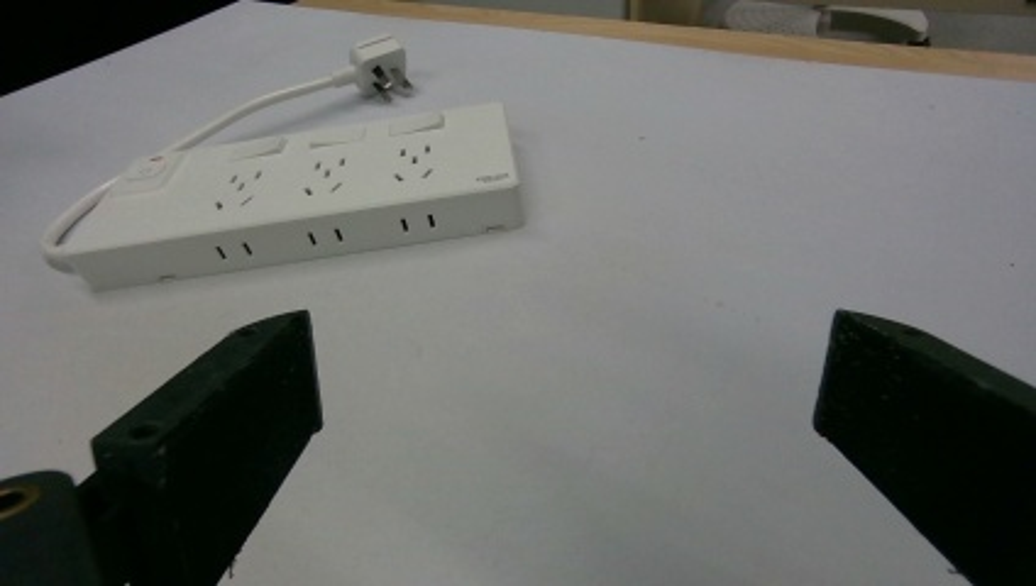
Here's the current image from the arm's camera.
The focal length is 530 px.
- Measured from the white power strip at pixel column 328, row 191, is the plug at pixel column 379, row 54 up or down in the camera frame?
= up
- Which horizontal direction must the white power strip at pixel column 328, row 191 itself travel to be centred in the picture?
= right
